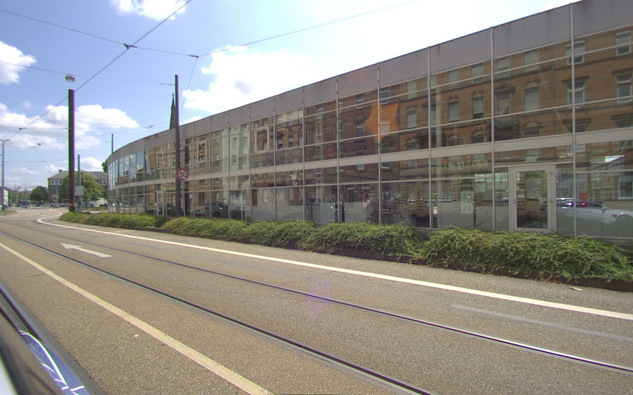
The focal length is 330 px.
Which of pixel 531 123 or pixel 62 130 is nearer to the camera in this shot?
pixel 62 130

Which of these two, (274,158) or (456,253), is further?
(274,158)

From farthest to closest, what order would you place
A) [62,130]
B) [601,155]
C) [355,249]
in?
[601,155] > [62,130] > [355,249]

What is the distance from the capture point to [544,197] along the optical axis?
405 inches

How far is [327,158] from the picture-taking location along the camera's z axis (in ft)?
51.5

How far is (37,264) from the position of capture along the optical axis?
803 cm

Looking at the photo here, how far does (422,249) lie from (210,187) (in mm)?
17319

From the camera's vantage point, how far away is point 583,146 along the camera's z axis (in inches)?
381

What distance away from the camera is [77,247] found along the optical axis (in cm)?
1116

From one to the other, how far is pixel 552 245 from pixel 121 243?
13.0 metres

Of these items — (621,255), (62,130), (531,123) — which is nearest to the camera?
(621,255)

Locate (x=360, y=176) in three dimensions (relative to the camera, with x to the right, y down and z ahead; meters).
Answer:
(3.07, -1.19, 20.56)

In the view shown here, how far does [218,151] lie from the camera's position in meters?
22.1

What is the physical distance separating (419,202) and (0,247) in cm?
2552

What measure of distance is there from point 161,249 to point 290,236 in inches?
161

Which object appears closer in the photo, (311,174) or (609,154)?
(311,174)

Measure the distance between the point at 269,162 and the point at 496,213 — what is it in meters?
11.6

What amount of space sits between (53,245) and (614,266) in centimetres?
1583

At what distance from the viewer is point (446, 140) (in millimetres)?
25876

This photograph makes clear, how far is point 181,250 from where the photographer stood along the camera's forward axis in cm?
1028

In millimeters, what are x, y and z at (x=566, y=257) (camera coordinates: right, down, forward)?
(4712, 1110, 6085)

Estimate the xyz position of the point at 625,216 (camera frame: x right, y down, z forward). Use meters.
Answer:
(9.24, 0.57, 9.69)

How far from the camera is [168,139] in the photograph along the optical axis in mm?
26412
